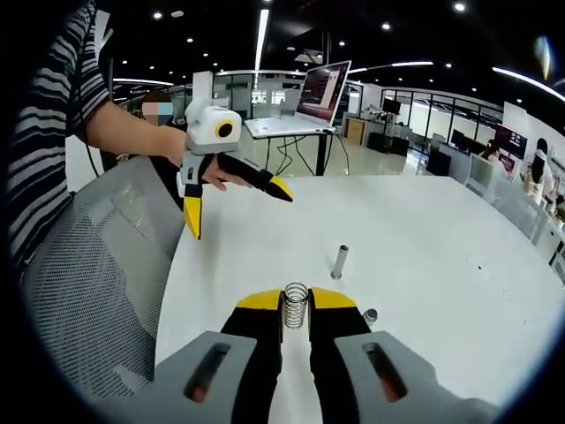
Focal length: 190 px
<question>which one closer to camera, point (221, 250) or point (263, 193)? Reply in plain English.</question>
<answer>Of point (221, 250) and point (263, 193), nearest the camera position is point (221, 250).</answer>
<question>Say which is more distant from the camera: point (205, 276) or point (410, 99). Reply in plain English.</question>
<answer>Between point (410, 99) and point (205, 276), the one that lies farther from the camera is point (410, 99).</answer>
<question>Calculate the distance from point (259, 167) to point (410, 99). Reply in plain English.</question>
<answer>Straight-line distance, point (259, 167) to point (410, 99): 6270 millimetres.</answer>
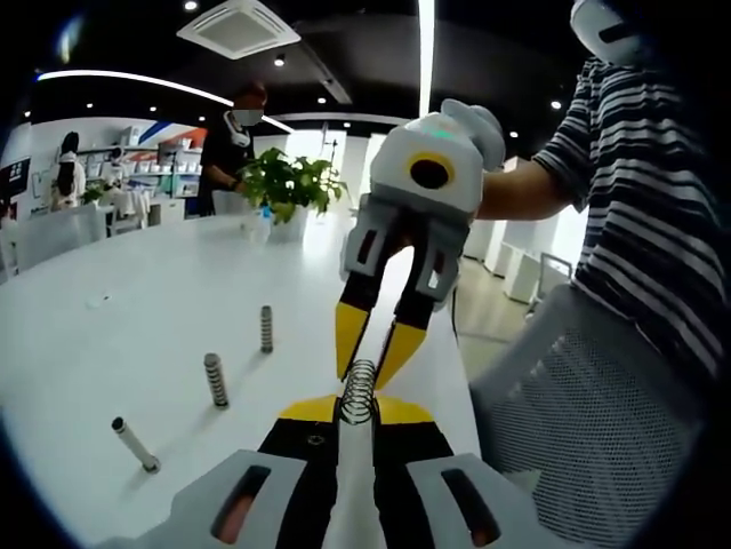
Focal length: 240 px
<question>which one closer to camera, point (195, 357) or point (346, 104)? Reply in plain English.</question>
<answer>Of point (195, 357) and point (346, 104), nearest the camera position is point (195, 357).</answer>
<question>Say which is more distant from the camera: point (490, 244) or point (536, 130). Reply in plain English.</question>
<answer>Between point (536, 130) and point (490, 244), the one that lies farther from the camera is point (490, 244).</answer>
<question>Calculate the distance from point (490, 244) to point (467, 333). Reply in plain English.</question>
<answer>Straight-line distance, point (490, 244) to point (467, 333): 3513 millimetres.</answer>
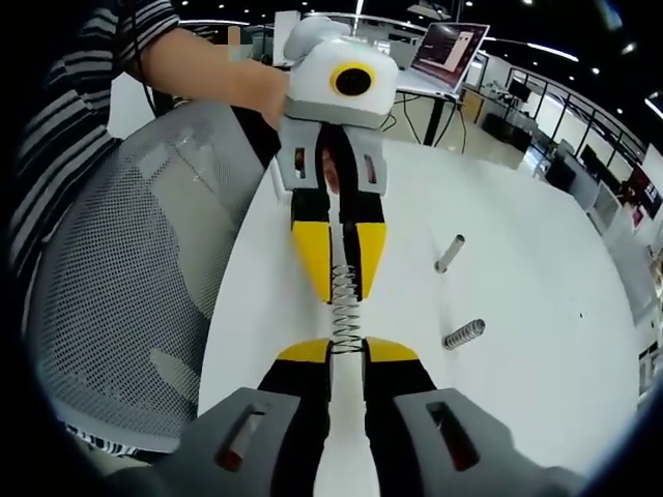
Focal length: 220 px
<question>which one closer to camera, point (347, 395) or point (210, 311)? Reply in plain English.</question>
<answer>Of point (347, 395) and point (210, 311), nearest the camera position is point (347, 395).</answer>
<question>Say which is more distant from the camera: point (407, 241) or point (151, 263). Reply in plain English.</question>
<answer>Between point (151, 263) and point (407, 241), the one that lies farther from the camera is point (407, 241).</answer>
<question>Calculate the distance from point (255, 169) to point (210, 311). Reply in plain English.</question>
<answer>Straight-line distance, point (255, 169) to point (210, 311): 242 millimetres.</answer>
